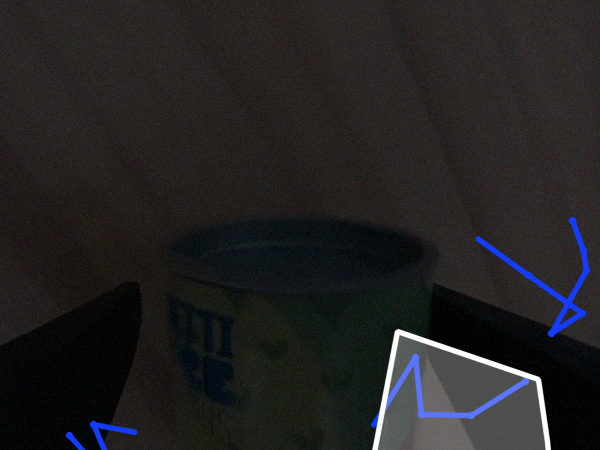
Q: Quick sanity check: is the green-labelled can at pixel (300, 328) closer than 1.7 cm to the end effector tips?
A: nope
